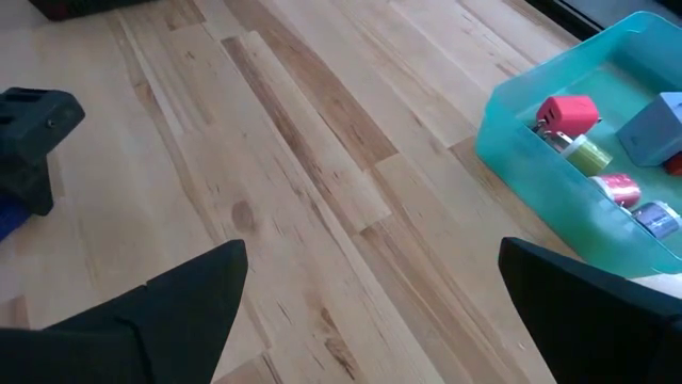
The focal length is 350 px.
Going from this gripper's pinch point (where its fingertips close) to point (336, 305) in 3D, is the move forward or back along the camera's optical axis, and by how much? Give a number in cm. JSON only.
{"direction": "forward", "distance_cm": 14.3}

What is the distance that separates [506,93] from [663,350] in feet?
0.944

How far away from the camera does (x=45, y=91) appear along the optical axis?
8.06 inches

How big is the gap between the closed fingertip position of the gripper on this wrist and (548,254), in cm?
4.6

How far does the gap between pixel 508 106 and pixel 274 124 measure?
0.226 metres

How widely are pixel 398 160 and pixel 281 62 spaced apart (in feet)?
0.574

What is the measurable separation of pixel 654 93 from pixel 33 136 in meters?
0.572

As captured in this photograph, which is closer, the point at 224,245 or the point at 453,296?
the point at 224,245

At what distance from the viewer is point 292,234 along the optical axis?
0.912 ft

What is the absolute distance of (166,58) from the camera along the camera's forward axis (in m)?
0.370

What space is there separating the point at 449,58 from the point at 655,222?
26.0 centimetres

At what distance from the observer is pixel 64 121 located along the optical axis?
20.3cm

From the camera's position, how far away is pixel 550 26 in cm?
45.9

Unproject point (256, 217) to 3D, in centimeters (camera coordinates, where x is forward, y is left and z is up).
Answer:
(28.3, 7.6, -2.1)

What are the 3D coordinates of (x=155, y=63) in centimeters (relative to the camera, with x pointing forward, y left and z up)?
(36.5, 20.6, 13.7)

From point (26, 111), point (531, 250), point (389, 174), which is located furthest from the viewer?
point (389, 174)

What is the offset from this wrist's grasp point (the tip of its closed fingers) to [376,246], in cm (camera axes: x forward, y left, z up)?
(16.9, -1.2, -2.6)

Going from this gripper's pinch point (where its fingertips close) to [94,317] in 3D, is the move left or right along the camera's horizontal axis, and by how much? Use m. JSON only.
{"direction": "left", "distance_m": 0.055}

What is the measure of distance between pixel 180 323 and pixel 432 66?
15.43 inches

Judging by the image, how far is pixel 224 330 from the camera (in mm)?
90

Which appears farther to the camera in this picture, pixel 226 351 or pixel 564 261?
pixel 226 351

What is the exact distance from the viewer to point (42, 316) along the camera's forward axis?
233mm

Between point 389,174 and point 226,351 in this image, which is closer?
point 226,351

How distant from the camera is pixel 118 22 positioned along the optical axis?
0.393m

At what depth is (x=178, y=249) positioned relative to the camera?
10.41 inches

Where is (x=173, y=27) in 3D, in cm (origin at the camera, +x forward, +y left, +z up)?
(39.7, 20.4, 19.1)

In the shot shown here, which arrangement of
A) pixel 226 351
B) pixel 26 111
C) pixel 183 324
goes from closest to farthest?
pixel 183 324 < pixel 26 111 < pixel 226 351
